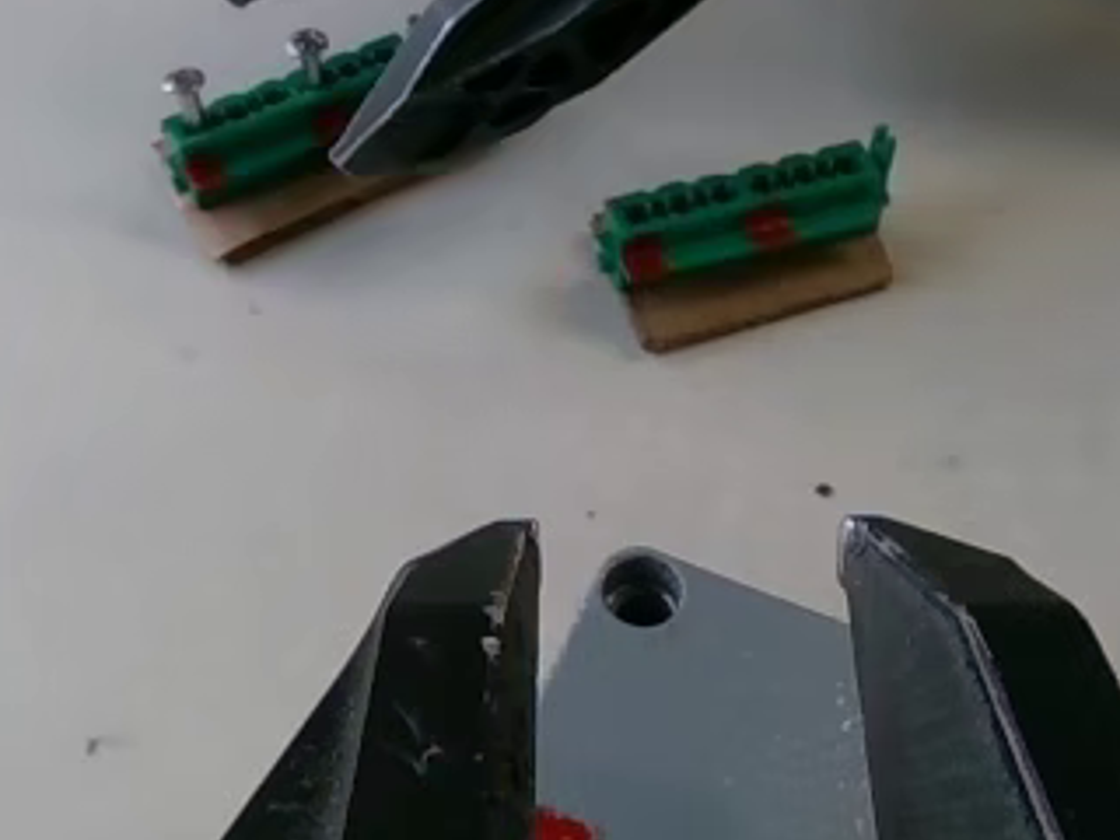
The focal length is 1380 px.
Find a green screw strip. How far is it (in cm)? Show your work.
Position in the image: (754, 211)
Endpoints: (600, 253), (887, 177)
Size in the image = sqrt((887 - 600)**2 + (253 - 177)**2) = 297 px
True size ~ 4.8 cm
Distance from the camera = focal length * true size / size in the image = 1380 * 4.8 / 297 = 22.3 cm
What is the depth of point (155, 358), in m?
0.221
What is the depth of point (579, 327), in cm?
22.4
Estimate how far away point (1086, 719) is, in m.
0.070
